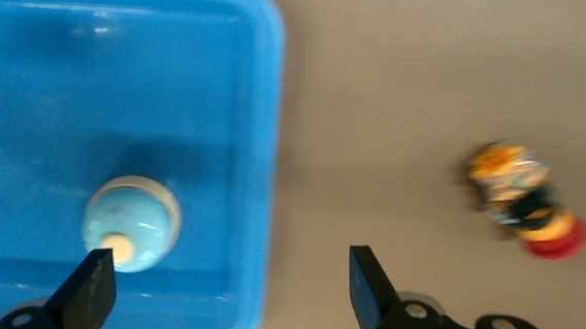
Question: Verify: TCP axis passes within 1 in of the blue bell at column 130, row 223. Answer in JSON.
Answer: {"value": false}

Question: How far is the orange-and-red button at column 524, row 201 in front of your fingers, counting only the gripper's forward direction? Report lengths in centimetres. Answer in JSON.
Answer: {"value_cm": 8.7}

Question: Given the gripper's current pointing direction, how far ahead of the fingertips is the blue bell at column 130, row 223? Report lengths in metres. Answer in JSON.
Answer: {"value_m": 0.089}

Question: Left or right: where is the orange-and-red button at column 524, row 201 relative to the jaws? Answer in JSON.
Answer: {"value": "right"}

